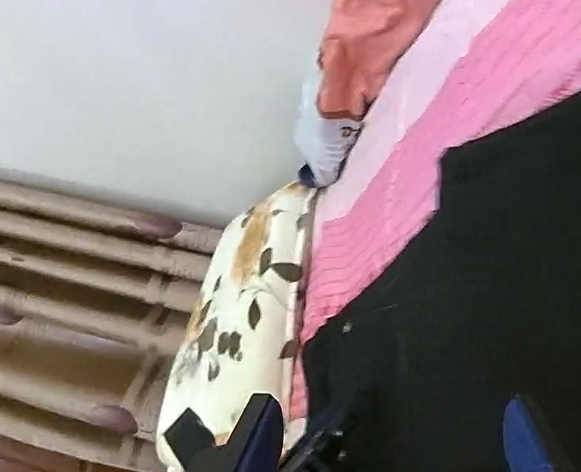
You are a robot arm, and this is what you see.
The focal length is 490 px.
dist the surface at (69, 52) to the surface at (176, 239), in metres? 0.64 metres
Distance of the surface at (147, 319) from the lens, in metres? 1.28 metres
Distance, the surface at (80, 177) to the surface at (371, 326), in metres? 1.18 metres
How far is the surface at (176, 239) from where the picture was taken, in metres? 1.38 metres
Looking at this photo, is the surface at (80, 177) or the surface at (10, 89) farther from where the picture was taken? The surface at (80, 177)
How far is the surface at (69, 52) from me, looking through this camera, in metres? 0.89 metres
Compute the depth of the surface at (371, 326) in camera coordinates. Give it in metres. 0.37 metres
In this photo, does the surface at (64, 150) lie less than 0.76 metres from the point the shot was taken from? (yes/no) No
